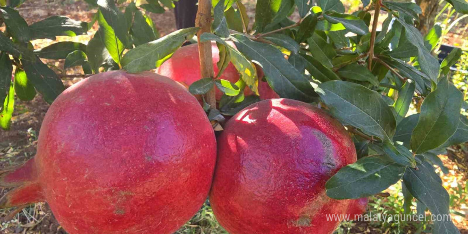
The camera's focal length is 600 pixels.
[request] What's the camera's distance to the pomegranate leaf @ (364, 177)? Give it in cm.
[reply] It's 32.0 cm away.
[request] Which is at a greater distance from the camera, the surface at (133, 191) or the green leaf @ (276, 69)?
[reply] The green leaf @ (276, 69), by depth.
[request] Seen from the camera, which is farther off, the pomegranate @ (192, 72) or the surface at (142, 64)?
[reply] I think the pomegranate @ (192, 72).
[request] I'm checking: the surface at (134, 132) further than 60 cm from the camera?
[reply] No
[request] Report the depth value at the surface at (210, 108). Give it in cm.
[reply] I'd estimate 36.9 cm.
